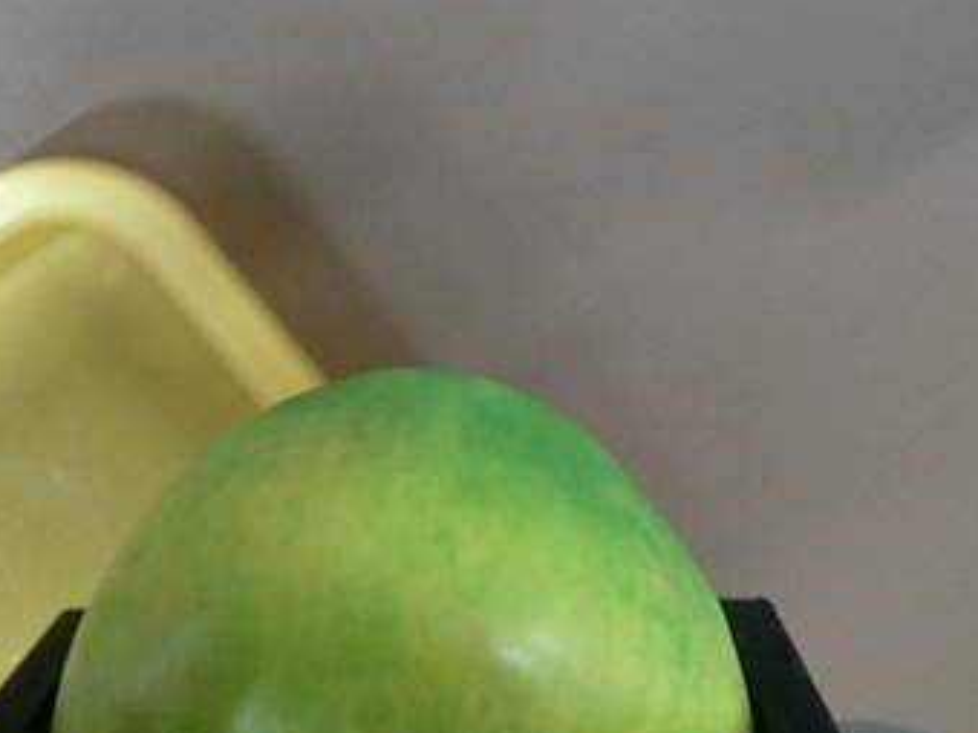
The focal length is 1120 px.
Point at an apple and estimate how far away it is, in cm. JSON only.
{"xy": [405, 662], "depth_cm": 10.7}
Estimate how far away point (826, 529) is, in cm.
33.9
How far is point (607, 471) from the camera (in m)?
0.131
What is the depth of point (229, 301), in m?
0.268
